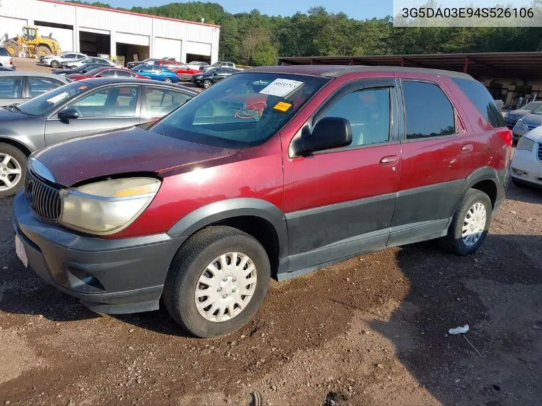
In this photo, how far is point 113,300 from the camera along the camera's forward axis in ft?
8.91

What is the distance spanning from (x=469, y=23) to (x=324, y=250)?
62.3 meters

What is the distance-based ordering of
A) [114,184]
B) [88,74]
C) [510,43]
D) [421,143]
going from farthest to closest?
[510,43], [88,74], [421,143], [114,184]

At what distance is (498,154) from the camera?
15.5 feet

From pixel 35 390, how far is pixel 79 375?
242 millimetres

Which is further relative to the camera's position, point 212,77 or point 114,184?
point 212,77

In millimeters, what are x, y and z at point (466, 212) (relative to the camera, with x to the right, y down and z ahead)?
(1996, 96, 4602)

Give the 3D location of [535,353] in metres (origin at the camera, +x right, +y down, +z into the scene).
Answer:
(1.91, 1.09, 3.26)

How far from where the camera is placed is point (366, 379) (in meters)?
2.86

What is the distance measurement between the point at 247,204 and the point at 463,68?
35662 mm

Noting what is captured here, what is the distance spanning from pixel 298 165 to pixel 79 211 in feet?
4.80

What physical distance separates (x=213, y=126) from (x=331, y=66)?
1238 millimetres

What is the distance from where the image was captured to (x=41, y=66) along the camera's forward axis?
38.4m

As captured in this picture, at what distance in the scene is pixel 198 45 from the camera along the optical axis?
196 ft

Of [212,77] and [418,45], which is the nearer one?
[212,77]

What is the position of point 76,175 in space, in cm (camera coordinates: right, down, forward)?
(-120, -17, 275)

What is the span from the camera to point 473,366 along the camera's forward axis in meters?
3.06

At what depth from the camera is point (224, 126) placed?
11.5 ft

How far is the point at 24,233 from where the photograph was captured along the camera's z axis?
2.93 m

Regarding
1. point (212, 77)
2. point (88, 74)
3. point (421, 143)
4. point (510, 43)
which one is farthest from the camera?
point (510, 43)

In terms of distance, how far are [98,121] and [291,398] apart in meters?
4.88

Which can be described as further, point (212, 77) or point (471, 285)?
point (212, 77)

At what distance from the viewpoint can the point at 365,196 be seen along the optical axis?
11.7 feet
